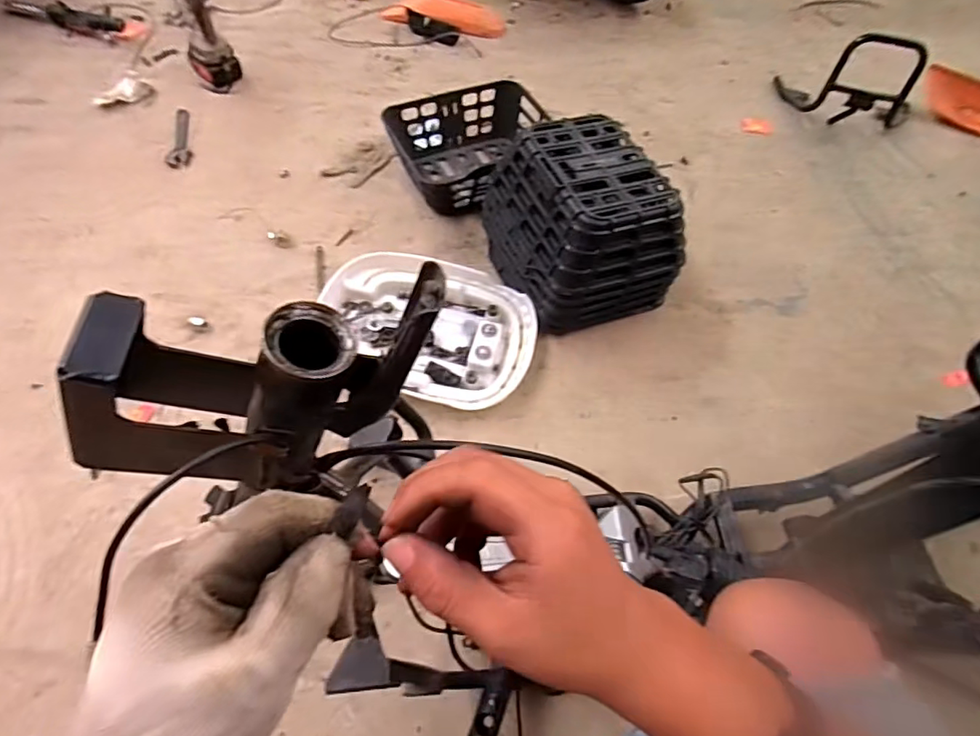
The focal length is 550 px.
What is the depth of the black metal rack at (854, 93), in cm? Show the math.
Edges: (775, 75), (915, 83)
Real size: about 33.6 cm
Size in pixels = sqrt((915 - 775)^2 + (83 - 75)^2) = 140 px
Depth = focal length * real size / size in pixels = 550 * 33.6 / 140 = 132.0 cm
